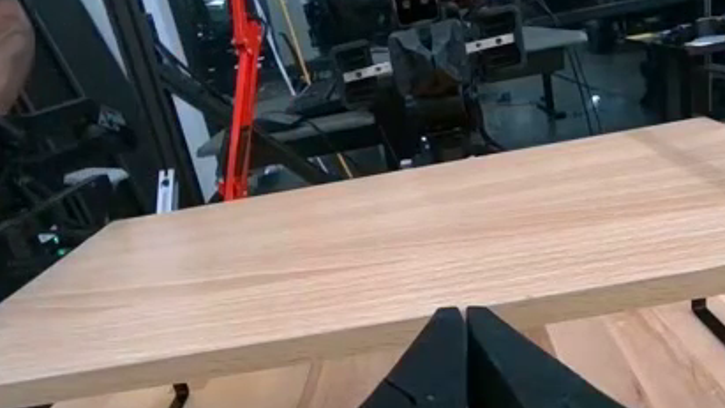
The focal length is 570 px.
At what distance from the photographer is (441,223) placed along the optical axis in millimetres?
272

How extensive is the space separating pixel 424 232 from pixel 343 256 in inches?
1.57

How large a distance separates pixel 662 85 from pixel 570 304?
2.690 m

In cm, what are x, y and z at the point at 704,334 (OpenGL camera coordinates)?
(24.0, -9.1, -37.8)

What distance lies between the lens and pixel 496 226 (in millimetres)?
255

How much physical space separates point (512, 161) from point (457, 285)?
0.162 m

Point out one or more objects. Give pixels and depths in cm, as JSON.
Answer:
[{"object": "shelf", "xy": [438, 258], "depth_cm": 23.5}]

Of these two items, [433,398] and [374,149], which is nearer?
[433,398]

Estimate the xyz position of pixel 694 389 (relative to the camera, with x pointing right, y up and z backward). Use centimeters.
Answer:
(20.5, -11.4, -33.1)

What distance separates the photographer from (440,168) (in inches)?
14.36

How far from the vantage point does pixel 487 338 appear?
0.086m

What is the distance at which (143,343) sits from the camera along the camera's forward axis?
0.218 meters

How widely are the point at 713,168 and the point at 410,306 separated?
0.175m

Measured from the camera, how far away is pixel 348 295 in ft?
0.724

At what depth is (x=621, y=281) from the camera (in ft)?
0.615

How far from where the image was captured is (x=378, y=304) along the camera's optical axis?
0.209 meters

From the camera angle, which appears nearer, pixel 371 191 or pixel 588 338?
pixel 371 191

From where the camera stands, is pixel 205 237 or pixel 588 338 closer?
pixel 205 237
